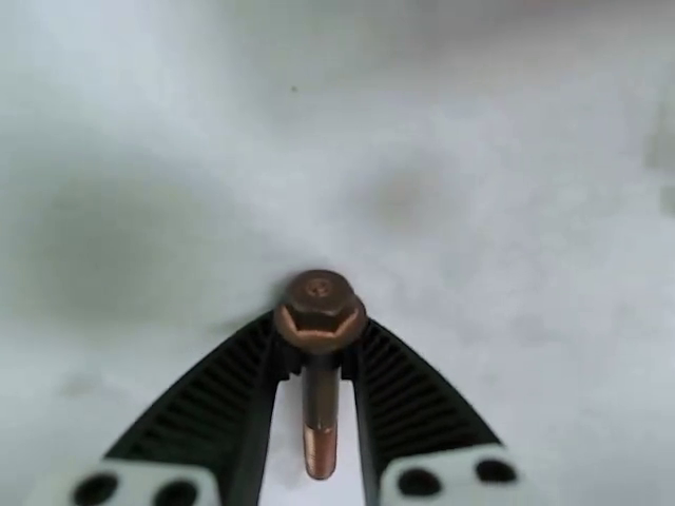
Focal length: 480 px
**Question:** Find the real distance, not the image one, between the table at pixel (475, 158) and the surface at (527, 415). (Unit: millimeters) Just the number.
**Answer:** 88

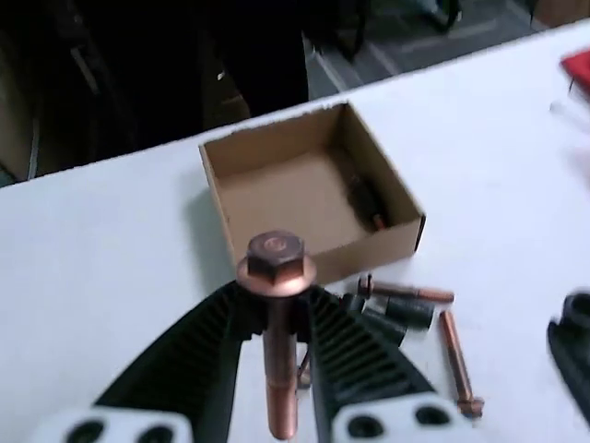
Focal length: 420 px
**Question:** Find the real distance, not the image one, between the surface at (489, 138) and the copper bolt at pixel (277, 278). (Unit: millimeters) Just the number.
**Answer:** 412

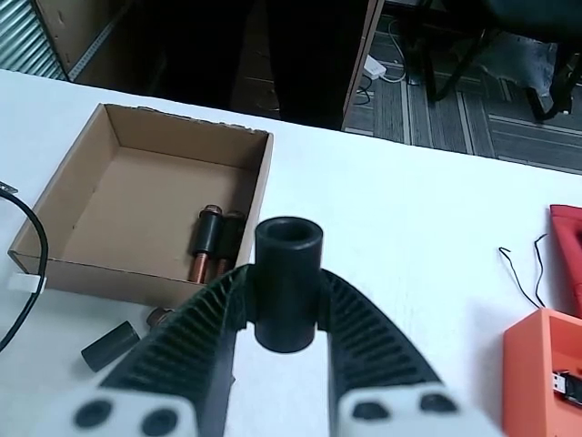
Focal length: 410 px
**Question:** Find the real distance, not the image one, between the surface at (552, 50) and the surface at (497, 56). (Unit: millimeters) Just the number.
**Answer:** 248

